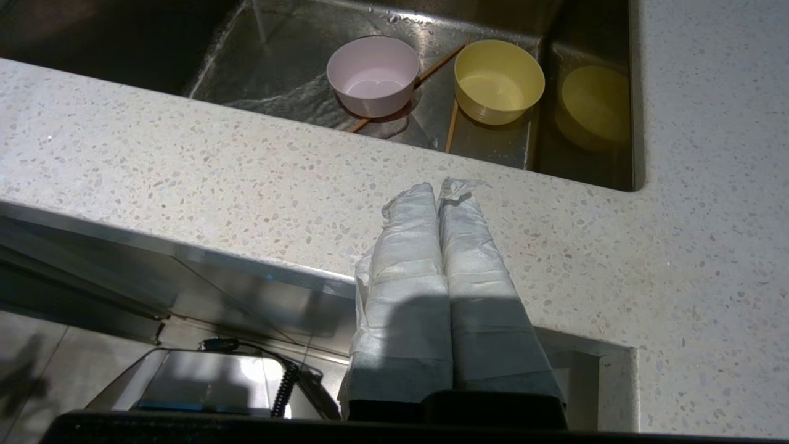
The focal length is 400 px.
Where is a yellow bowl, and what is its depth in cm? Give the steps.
Location: (500, 79)
Edge pixels: (455, 82), (544, 82)
Span in pixels = 544 − 455 = 89 px
True span ≈ 11.7 cm
Depth = focal length × true span / span in pixels = 400 × 11.7 / 89 = 52.6 cm
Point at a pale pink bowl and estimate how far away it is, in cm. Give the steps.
Location: (373, 65)
Edge pixels: (327, 76), (416, 76)
Span in pixels = 416 − 327 = 89 px
True span ≈ 11.9 cm
Depth = focal length × true span / span in pixels = 400 × 11.9 / 89 = 53.5 cm
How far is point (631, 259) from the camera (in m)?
0.233
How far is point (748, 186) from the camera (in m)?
0.257
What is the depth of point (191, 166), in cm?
24.5
